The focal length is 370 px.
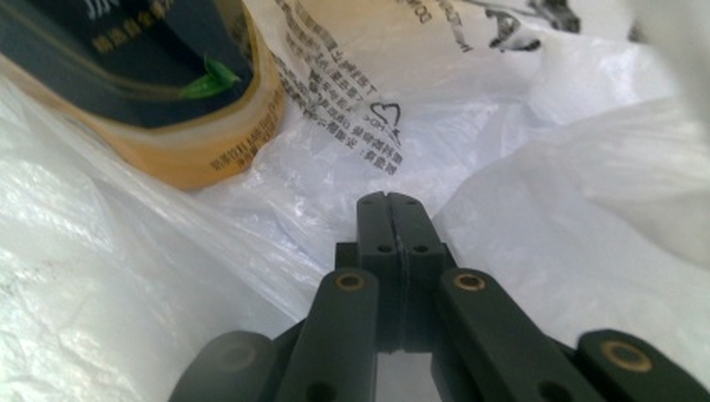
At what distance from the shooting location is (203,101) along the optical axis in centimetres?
10.9
